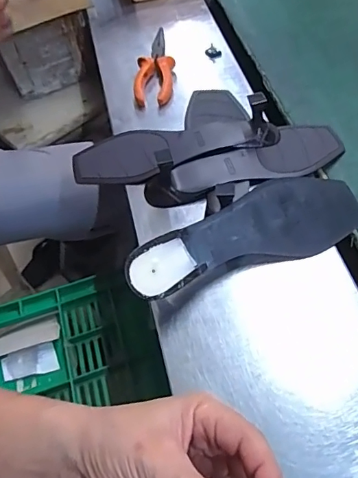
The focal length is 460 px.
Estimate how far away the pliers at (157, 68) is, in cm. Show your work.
Opposite edges: (162, 28), (157, 102)
Actual size across the line of sight ≈ 10.6 cm
Size in the image = √((162 - 157)² + (102 - 28)²) = 74 px
Distance from the camera = focal length × actual size / size in the image = 460 × 10.6 / 74 = 65.9 cm
